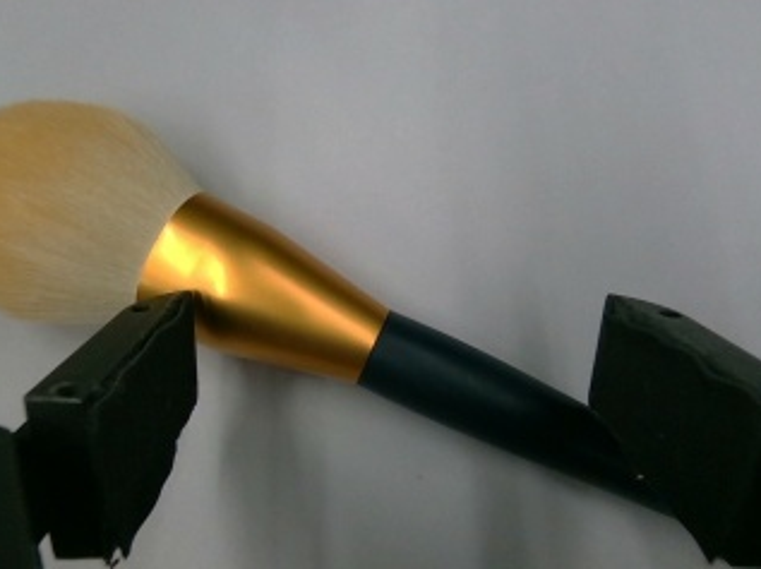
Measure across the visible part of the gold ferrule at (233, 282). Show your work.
Real size ≈ 4.6 cm
Endpoints: (158, 242), (368, 353)
Apparent size = sqrt((368 - 158)^2 + (353 - 242)^2) = 238 px
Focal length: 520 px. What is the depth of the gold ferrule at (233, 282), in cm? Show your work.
Distance from the camera = focal length * real size / apparent size = 520 * 4.6 / 238 = 10.1 cm
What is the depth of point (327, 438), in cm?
11.5
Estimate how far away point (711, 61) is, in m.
0.141
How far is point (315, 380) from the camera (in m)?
0.119
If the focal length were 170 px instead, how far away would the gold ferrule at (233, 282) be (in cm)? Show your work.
Distance from the camera = focal length * real size / apparent size = 170 * 4.6 / 238 = 3.3 cm
